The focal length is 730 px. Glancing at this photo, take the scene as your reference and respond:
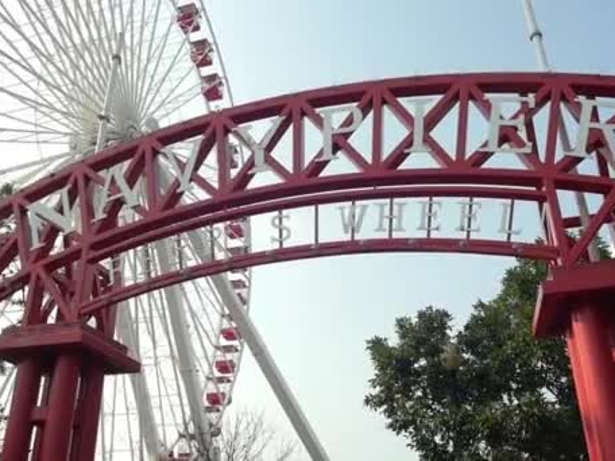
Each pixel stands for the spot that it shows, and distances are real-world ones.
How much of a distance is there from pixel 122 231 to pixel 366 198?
385 centimetres

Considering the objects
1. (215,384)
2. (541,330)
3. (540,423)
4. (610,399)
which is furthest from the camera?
(215,384)

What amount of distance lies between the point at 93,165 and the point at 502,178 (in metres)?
6.58

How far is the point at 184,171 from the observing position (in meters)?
11.7

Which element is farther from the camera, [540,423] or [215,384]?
[215,384]

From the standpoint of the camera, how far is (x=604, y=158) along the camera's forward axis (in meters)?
10.2

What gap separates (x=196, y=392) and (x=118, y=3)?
40.0ft

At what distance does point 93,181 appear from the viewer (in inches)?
481

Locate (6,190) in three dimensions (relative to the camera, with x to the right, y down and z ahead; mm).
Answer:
(-7182, -948, 17408)

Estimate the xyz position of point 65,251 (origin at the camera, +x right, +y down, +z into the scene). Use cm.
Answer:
(-386, 33, 1167)

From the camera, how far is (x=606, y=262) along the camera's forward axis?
9.14 m

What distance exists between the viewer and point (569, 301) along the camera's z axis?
9.32m

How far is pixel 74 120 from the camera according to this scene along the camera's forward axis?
22.1 m

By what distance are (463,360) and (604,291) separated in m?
12.6

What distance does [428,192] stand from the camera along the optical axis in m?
10.8

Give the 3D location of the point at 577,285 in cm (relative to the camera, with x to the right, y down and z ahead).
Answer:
(334, 67, 911)

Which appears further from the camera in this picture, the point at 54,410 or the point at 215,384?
the point at 215,384

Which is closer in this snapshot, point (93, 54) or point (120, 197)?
point (120, 197)

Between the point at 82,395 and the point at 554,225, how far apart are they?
24.3ft

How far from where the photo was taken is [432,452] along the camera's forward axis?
19764mm

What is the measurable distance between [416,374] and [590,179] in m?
12.7

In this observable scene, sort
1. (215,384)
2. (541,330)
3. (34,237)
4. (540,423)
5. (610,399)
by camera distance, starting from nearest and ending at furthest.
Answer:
(610,399)
(541,330)
(34,237)
(540,423)
(215,384)

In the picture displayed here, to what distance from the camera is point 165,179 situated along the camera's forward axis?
2092 centimetres
